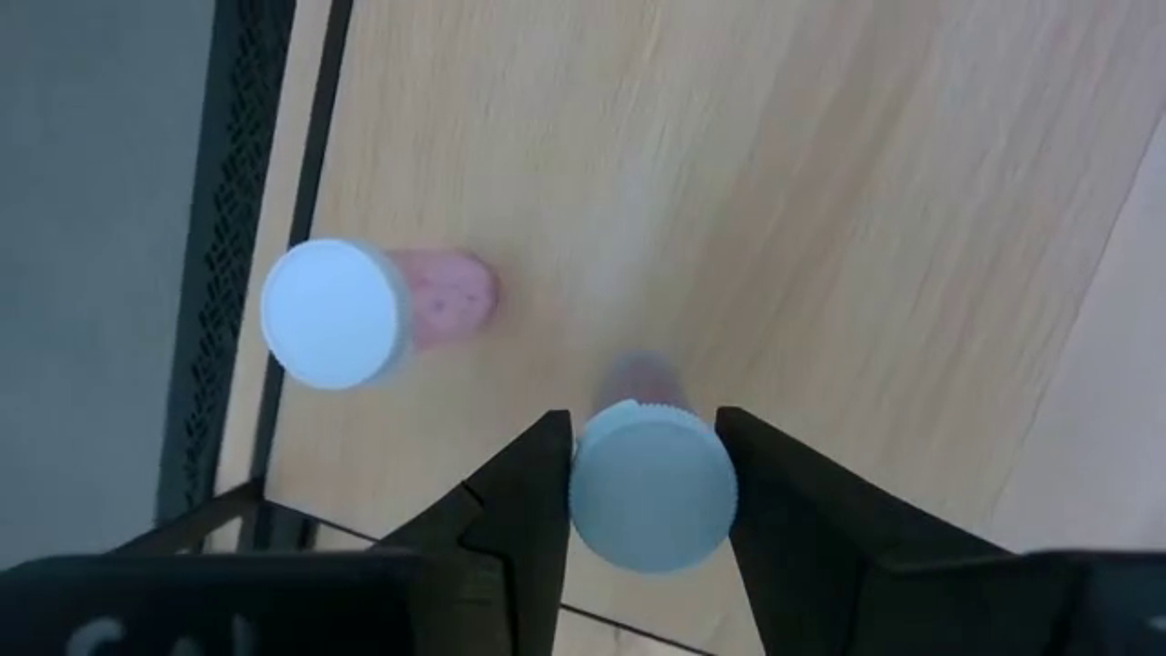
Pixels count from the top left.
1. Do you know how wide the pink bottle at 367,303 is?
About 23 mm
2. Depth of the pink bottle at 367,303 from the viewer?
About 98 mm
